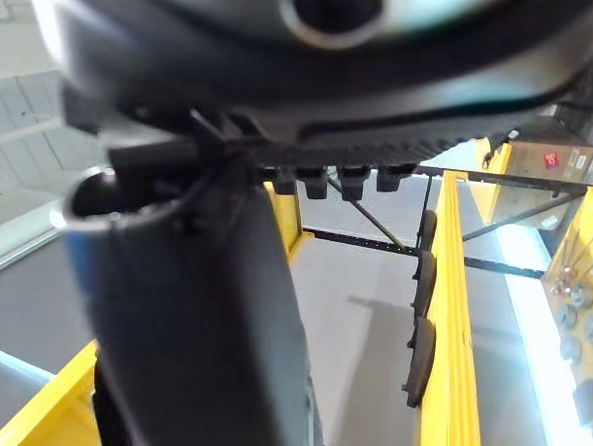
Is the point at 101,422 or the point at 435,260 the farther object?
the point at 435,260

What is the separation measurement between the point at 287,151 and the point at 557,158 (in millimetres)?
1868

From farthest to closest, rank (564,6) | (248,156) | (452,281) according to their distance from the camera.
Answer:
(452,281), (248,156), (564,6)

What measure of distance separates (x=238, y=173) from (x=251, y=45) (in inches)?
0.98

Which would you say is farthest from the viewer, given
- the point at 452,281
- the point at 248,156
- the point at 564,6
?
the point at 452,281

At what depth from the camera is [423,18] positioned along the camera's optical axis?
46 mm

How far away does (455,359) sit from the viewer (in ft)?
1.753

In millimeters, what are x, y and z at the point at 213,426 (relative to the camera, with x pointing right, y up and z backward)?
(-19, -46, -66)

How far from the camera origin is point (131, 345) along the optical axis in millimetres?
57

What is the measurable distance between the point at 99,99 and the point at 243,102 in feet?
0.084

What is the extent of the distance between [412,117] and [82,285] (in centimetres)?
6.9

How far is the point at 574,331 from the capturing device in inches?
35.48

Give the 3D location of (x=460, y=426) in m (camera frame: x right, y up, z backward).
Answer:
(0.264, -0.326, -0.453)

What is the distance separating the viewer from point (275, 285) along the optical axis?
0.075 m

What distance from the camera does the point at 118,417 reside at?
0.069 m

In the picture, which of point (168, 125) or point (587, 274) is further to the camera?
point (587, 274)

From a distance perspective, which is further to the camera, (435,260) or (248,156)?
(435,260)

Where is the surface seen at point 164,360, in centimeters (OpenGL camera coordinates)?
(-2.6, -2.7, -5.9)

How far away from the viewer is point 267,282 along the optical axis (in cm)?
7.1

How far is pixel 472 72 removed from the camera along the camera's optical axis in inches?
1.95

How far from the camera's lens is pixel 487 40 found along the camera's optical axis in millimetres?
46

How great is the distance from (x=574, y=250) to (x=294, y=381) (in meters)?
1.343
